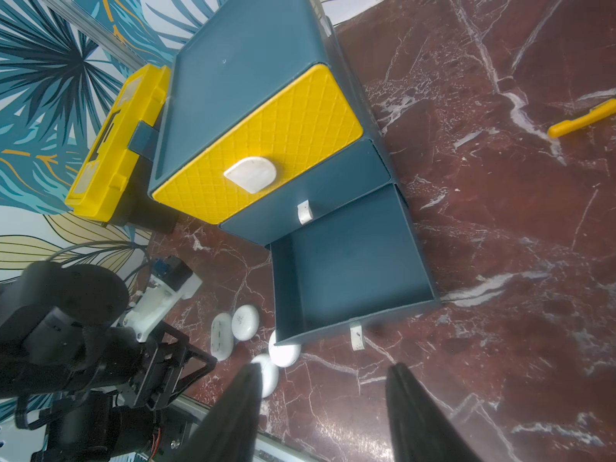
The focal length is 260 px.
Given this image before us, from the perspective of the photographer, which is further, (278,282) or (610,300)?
(278,282)

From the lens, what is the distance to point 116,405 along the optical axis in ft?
1.38

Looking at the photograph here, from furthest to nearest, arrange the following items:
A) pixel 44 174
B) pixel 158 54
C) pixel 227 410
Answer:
pixel 158 54, pixel 44 174, pixel 227 410

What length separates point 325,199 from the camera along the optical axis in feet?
0.92

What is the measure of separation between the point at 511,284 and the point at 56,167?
89.2cm

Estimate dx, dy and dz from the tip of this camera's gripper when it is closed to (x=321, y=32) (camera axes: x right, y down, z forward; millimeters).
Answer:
(5, -188, 97)

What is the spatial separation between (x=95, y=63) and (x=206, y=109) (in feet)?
2.38

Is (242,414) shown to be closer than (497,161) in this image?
Yes

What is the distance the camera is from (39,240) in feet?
1.98

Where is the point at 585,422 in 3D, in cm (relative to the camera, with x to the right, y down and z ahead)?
(22.0, 14.1, 19.5)

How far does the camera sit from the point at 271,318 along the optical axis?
405mm

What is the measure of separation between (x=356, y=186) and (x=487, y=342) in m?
0.19

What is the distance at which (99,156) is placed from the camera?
572mm

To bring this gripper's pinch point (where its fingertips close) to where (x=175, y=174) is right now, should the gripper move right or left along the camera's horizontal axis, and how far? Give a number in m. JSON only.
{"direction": "left", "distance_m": 0.117}

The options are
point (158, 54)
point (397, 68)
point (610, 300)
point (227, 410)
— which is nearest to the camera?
point (227, 410)

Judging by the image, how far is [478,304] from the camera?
0.26m

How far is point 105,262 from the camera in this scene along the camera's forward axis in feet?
2.28

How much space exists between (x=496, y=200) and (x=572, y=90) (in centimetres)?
13.9

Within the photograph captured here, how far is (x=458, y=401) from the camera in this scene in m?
0.24

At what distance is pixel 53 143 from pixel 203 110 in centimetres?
63.3

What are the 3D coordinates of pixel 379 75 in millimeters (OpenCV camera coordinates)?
(125, -251, 439)

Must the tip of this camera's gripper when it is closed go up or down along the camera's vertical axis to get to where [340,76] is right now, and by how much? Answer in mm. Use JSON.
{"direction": "up", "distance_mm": 158}

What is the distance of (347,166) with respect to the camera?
0.24 m

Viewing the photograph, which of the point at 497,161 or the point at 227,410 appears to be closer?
the point at 227,410

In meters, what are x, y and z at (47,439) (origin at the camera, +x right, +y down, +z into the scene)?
(-0.325, 0.245, 0.347)

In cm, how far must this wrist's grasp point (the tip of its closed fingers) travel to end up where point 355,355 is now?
24.1

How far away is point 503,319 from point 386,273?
12.3cm
